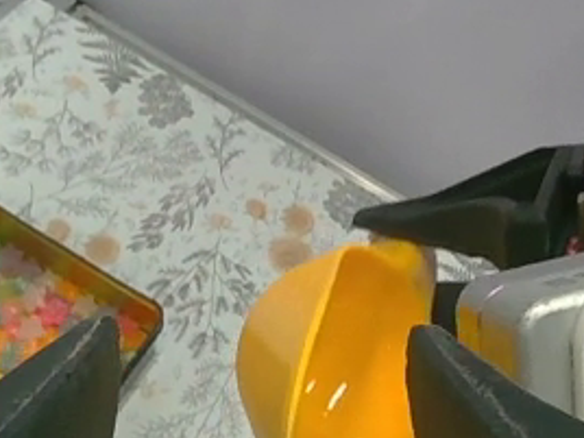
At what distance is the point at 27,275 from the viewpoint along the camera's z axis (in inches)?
25.58

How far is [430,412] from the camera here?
0.128 meters

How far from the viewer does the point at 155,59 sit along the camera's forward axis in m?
0.836

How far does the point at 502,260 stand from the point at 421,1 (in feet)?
1.696

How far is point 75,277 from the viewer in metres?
0.648

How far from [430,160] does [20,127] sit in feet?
1.234

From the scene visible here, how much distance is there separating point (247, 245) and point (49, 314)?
0.182 meters

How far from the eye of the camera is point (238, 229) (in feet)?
2.438

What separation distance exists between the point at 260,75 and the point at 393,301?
2.057 feet

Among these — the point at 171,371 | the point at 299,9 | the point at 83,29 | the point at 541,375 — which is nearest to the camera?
the point at 541,375

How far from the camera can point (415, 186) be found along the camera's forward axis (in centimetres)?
84.6

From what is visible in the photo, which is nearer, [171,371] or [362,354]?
[362,354]

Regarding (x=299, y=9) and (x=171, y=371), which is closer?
(x=171, y=371)

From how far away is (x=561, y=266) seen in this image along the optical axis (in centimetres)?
18.8

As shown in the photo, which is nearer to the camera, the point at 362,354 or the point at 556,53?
the point at 362,354

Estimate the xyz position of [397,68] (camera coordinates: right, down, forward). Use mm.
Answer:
(93, -133, 763)

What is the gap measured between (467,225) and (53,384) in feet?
0.565

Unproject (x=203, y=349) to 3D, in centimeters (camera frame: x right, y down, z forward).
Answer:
(-6.9, 10.3, 66.8)

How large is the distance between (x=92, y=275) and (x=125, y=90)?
0.761ft

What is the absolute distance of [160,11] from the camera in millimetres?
853

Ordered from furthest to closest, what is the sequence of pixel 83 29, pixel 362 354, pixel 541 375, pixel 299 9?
1. pixel 83 29
2. pixel 299 9
3. pixel 362 354
4. pixel 541 375

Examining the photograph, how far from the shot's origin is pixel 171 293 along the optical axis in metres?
0.690

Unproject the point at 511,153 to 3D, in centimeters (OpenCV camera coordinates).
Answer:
(19.4, -5.8, 76.7)
